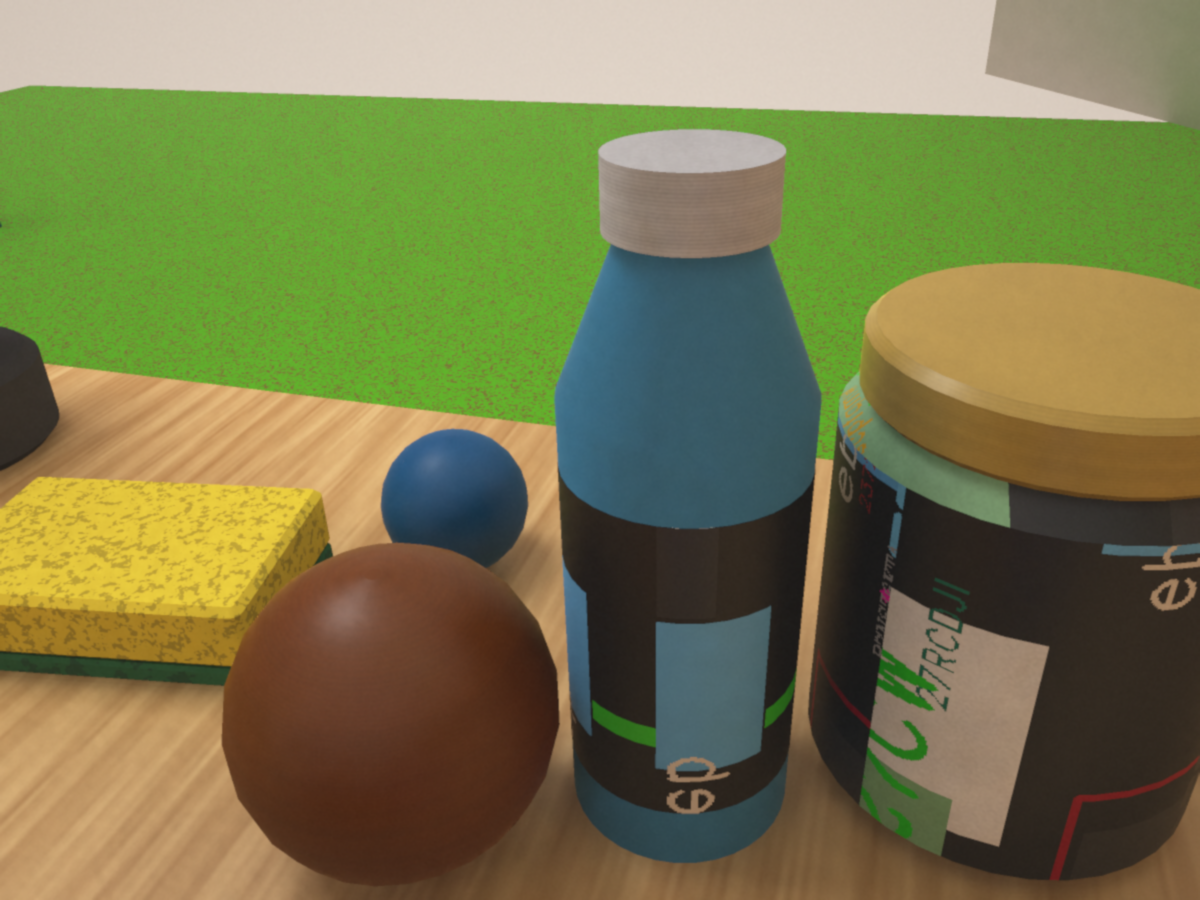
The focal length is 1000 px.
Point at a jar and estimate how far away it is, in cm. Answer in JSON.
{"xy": [1017, 568], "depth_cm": 16.6}
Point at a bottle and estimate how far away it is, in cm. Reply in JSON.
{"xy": [685, 499], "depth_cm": 16.5}
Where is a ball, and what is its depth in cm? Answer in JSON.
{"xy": [390, 714], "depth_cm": 17.2}
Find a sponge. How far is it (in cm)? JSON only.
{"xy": [146, 574], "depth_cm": 26.0}
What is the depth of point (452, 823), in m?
0.179
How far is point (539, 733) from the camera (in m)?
0.190
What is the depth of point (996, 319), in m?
0.188
